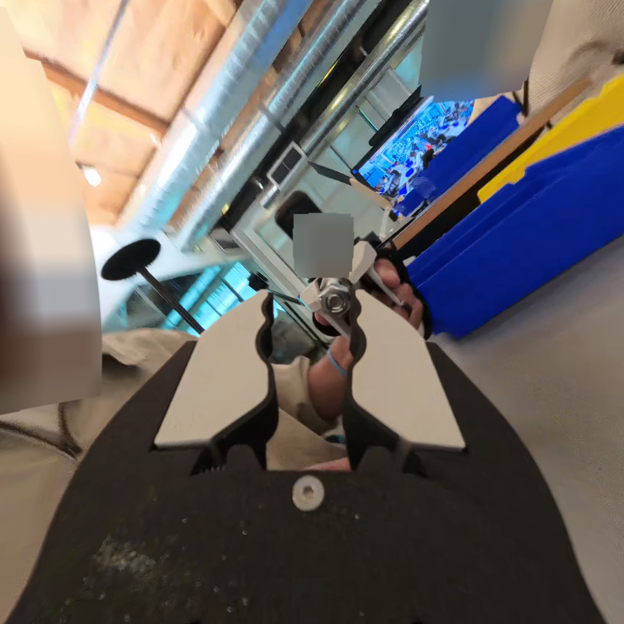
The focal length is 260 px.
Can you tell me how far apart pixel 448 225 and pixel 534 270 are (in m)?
0.50

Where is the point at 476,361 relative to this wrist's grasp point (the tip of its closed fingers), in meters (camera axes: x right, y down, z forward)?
(0.200, 0.069, 0.174)

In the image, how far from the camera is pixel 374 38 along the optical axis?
375.8 cm

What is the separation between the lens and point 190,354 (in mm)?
86

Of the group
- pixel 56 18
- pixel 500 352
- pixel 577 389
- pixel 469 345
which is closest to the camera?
pixel 577 389

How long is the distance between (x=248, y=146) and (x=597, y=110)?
335.1 cm

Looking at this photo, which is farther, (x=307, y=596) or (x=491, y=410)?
(x=491, y=410)

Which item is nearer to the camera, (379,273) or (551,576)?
(551,576)

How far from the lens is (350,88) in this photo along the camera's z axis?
384.2 cm

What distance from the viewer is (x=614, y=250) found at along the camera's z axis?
0.29 m

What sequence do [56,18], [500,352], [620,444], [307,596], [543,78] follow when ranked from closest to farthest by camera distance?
1. [307,596]
2. [620,444]
3. [500,352]
4. [543,78]
5. [56,18]

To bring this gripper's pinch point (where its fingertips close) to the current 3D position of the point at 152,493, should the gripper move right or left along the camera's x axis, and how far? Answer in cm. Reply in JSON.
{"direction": "left", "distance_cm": 3.2}

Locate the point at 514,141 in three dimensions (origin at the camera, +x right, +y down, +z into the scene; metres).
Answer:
(0.500, -0.421, 0.645)

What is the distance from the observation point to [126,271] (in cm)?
169.1

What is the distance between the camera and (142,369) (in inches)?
13.91

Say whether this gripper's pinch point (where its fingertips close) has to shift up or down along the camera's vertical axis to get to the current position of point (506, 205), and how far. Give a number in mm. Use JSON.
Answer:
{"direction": "up", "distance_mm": 185}

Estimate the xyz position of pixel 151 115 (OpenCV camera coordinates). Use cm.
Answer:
(-168.3, -205.3, 274.1)

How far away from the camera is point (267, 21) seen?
2.15 metres

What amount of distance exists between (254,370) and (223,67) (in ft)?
10.25

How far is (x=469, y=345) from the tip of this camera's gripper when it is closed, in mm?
305

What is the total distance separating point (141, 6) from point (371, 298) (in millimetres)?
3268

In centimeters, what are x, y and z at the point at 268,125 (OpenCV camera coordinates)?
(-49.9, -216.1, 303.6)

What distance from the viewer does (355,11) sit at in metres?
2.59

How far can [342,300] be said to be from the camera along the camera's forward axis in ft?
0.48

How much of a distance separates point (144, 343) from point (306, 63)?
3.56m

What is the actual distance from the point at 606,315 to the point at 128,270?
208.3 centimetres

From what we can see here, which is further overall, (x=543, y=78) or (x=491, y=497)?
(x=543, y=78)
